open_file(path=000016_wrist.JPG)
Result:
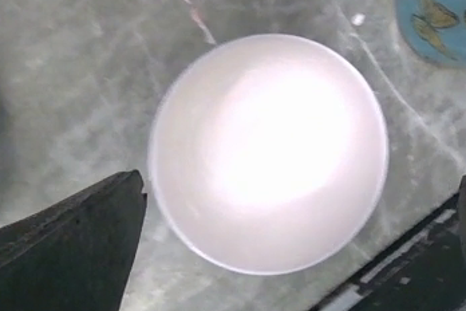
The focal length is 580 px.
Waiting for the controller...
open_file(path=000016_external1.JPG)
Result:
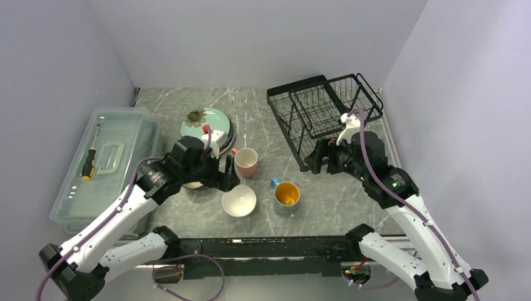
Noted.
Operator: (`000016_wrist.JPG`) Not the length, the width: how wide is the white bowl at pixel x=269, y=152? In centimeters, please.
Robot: 11.9
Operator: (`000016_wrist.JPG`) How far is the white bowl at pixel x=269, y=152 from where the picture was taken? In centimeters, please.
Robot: 31.6
